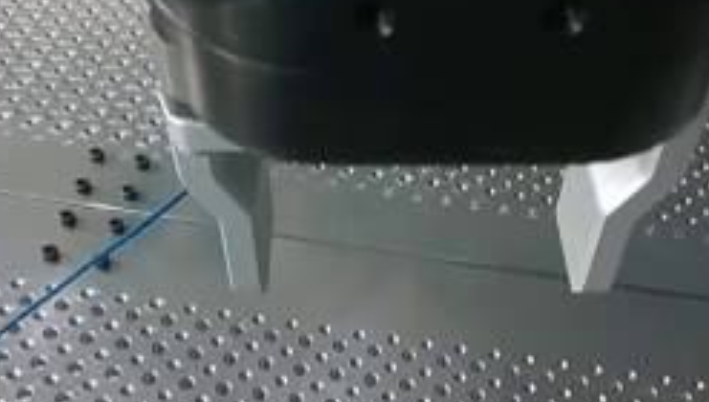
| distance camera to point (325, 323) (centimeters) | 50.8 |
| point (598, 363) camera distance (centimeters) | 51.0 |
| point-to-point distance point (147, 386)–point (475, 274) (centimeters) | 21.2 |
